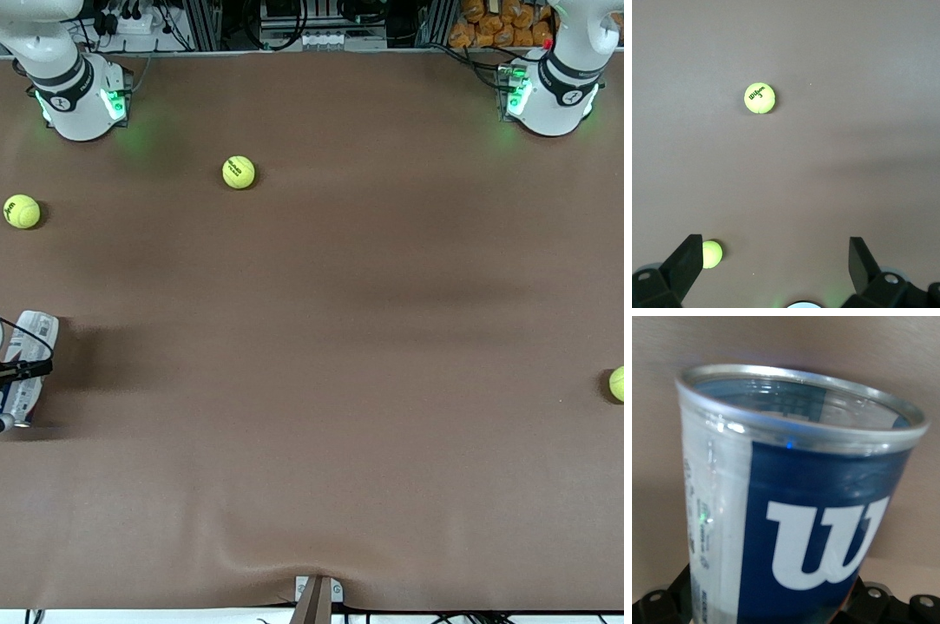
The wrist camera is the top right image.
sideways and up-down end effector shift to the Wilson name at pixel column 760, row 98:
left by 5.9 cm, up by 15.4 cm
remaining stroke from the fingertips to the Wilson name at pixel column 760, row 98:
38.6 cm
